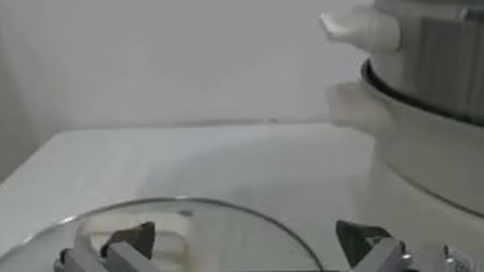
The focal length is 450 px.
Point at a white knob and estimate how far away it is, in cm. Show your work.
Position in the image: (364, 28)
Opposite edges: (324, 30), (399, 30)
Apparent span = 399 - 324 = 75 px
True span: about 4.7 cm
Depth = focal length * true span / apparent span = 450 * 4.7 / 75 = 28.2 cm
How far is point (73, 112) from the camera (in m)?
0.70
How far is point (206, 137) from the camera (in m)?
0.65
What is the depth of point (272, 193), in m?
0.48
